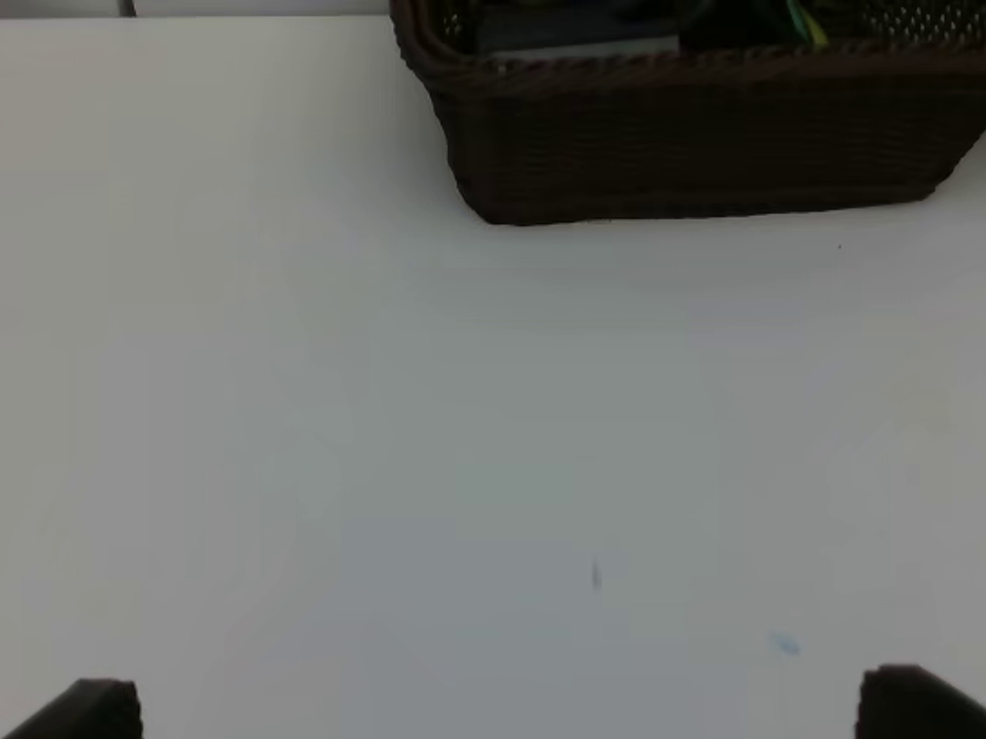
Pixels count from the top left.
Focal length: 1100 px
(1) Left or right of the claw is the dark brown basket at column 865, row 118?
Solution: right
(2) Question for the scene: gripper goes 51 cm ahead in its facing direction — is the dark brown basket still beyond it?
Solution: No.
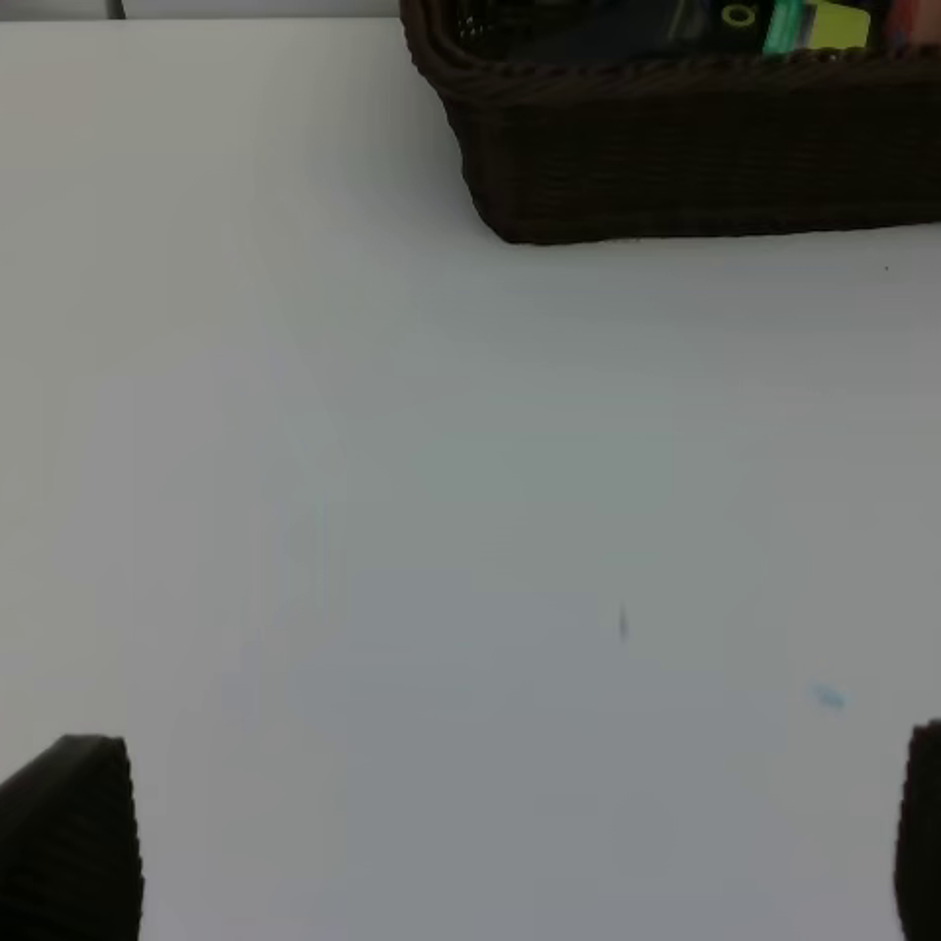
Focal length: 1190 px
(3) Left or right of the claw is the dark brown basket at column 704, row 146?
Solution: right
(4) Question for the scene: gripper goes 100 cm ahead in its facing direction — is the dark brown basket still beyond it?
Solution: No.
